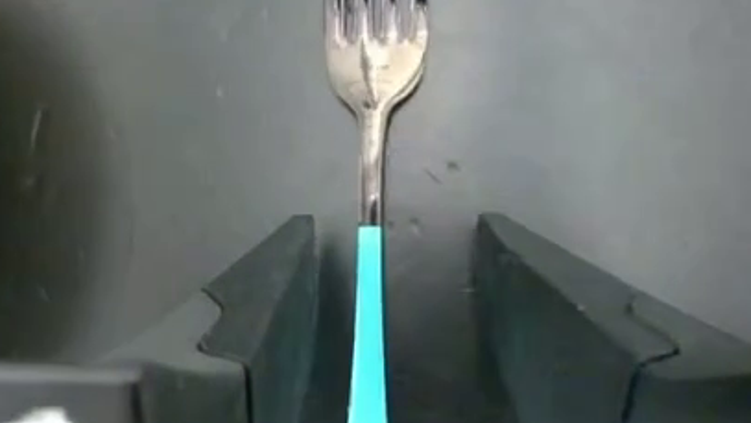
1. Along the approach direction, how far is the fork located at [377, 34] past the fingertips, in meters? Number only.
0.033
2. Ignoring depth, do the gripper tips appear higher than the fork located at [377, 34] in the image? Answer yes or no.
no
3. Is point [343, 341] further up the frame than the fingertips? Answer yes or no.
no
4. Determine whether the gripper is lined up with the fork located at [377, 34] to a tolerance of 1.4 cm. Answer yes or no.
no
